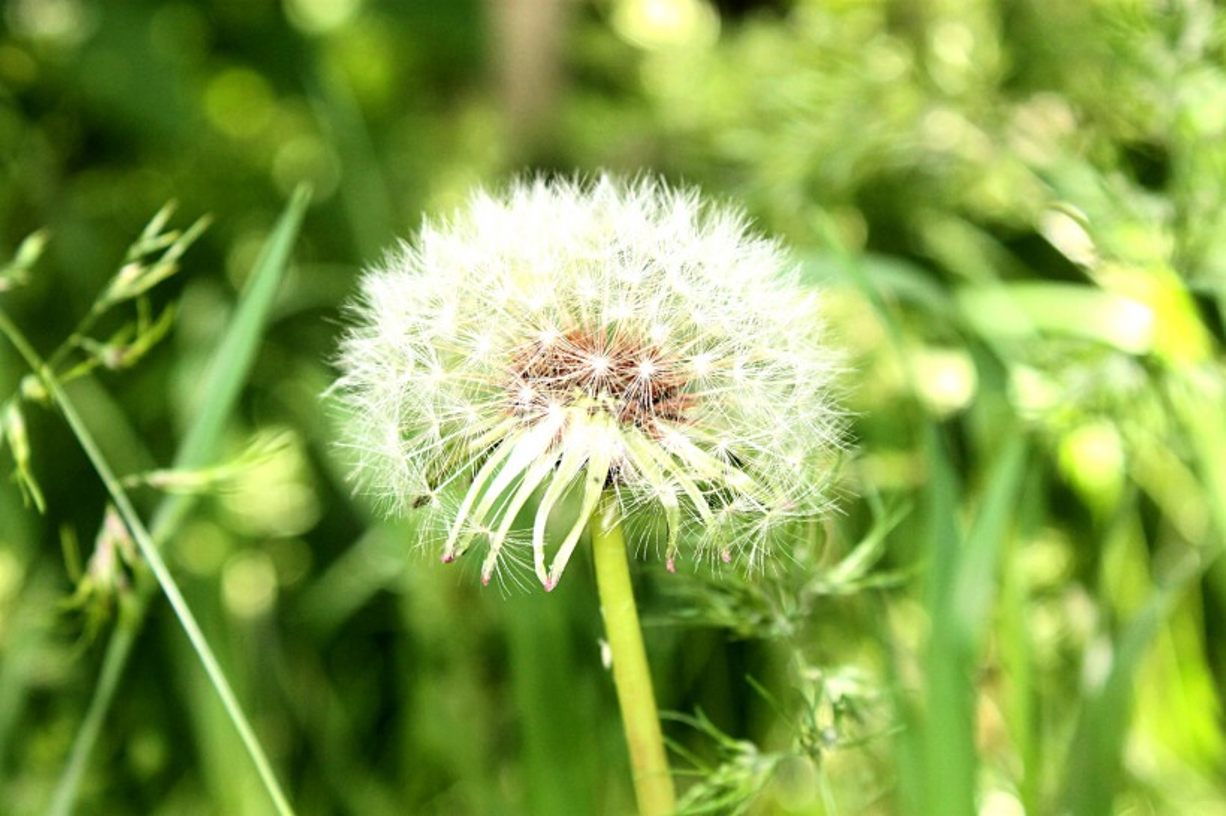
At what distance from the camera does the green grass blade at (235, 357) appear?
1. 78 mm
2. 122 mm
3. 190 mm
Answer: 3
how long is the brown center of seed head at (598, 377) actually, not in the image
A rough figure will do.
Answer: 16 mm.
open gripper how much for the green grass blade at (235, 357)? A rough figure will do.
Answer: 4 mm.
